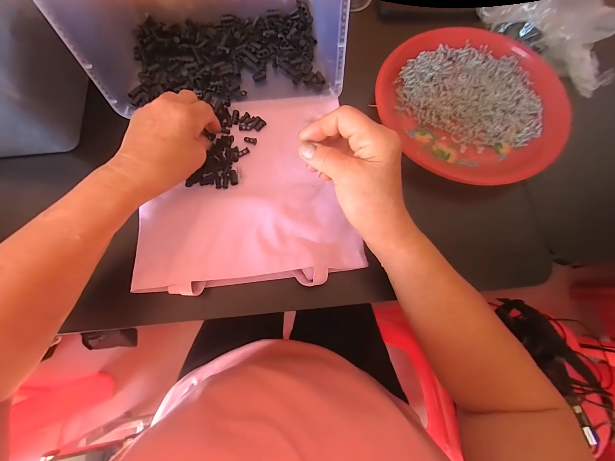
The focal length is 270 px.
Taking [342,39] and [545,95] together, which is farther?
[545,95]

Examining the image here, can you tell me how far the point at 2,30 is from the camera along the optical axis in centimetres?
25.1

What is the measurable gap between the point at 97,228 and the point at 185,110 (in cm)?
13.4

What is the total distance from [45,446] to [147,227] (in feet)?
2.802

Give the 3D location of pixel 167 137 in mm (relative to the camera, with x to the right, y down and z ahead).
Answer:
(-131, -88, 258)

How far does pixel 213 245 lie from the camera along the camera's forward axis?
0.304m

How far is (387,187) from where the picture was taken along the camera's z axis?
0.723 ft

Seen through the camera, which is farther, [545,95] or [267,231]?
[545,95]

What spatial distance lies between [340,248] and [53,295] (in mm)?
263

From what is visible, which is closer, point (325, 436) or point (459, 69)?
point (325, 436)

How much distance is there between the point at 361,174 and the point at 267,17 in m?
0.338

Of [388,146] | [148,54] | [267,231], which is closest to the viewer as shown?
[388,146]

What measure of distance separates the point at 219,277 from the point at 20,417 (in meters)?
0.888

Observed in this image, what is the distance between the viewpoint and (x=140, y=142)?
0.257 m

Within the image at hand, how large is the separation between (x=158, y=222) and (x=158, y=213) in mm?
11

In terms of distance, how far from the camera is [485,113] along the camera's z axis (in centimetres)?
36.0

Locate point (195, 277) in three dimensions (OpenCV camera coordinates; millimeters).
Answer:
(-119, 50, 291)

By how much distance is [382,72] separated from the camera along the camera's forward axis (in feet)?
1.201

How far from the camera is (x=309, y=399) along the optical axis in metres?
0.271

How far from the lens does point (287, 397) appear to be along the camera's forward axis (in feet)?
0.900

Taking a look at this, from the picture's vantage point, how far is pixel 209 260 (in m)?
0.297

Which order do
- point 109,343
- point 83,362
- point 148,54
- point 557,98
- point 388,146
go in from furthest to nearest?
point 83,362 → point 109,343 → point 148,54 → point 557,98 → point 388,146

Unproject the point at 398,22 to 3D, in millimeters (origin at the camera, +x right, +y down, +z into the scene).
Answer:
(145, -332, 438)
